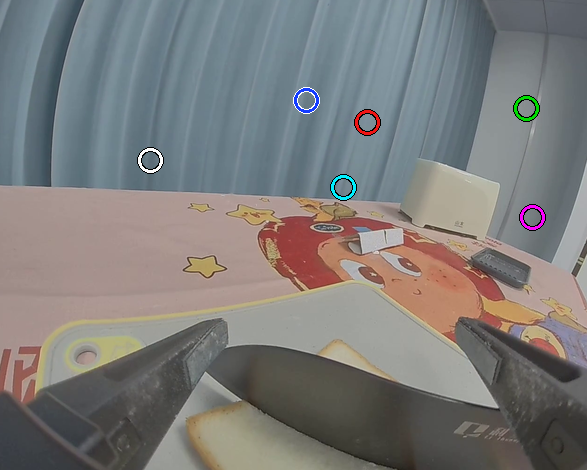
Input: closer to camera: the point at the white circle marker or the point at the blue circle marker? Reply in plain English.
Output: Measured from the camera, the closer of the point at the white circle marker and the point at the blue circle marker is the point at the white circle marker.
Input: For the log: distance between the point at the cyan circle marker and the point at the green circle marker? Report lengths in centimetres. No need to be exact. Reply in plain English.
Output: The real-world distance between the point at the cyan circle marker and the point at the green circle marker is approximately 231 centimeters.
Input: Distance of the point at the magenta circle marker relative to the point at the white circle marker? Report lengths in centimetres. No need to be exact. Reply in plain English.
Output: The actual distance between the point at the white circle marker and the point at the magenta circle marker is close to 302 centimeters.
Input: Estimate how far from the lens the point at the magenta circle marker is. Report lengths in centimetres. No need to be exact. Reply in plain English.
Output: The point at the magenta circle marker has a depth from the camera of 171 centimeters.
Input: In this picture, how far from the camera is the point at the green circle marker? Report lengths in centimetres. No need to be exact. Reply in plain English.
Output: The image puts the point at the green circle marker at a depth of 157 centimeters.
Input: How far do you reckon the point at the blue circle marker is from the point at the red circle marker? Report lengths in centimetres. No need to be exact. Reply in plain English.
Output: The Euclidean distance from the point at the blue circle marker to the point at the red circle marker measures 42 centimeters.
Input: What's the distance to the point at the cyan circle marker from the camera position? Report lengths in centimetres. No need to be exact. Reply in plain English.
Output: From the lens, the point at the cyan circle marker is about 133 centimeters away.
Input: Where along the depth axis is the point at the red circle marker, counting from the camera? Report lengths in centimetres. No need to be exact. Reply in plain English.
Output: In this image, the depth of the point at the red circle marker is roughly 121 centimeters.
